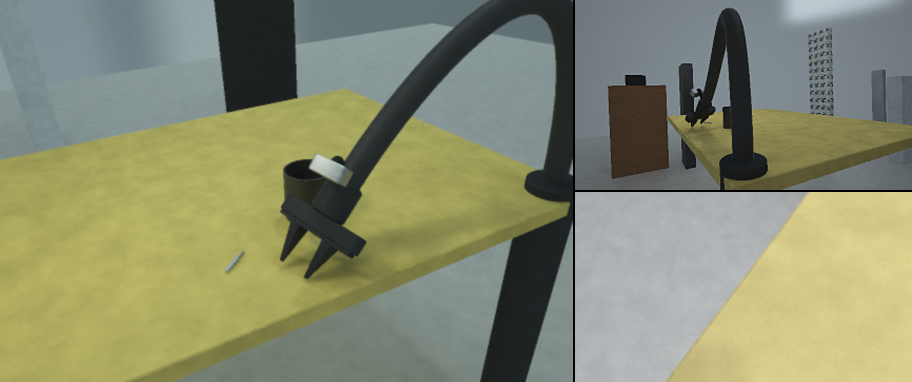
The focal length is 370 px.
Judging by eye, point (796,200) is 61.4 inches from the camera.
The distance between the lens and point (750,201) is 60.7 inches.
The z-distance from the camera to point (751,360) is 6.3 inches.
Between point (794,200) and point (859,312), the one that lies farther from the camera is point (794,200).
Ranking point (786,326) and point (678,293) by depth, the farther comes out as point (678,293).
